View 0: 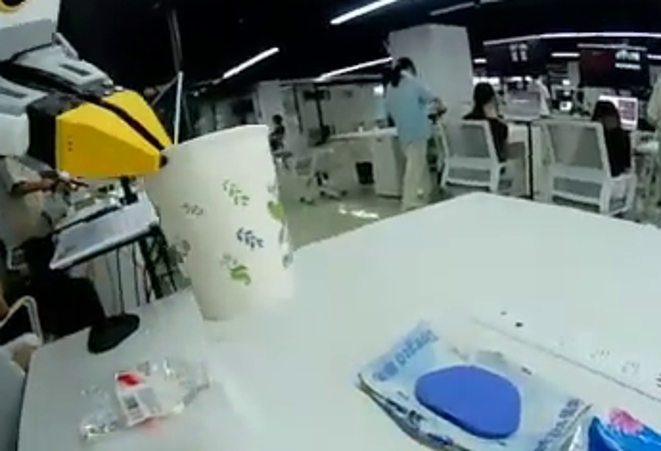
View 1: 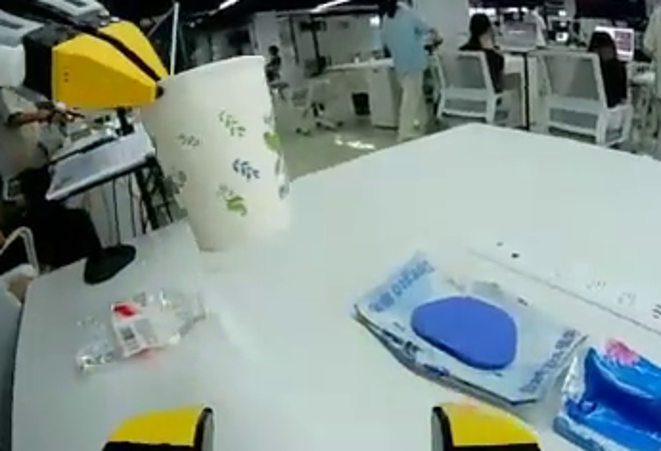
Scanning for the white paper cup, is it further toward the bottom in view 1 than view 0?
no
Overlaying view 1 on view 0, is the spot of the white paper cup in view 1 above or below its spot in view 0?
above
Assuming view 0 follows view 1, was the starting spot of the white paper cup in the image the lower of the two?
no
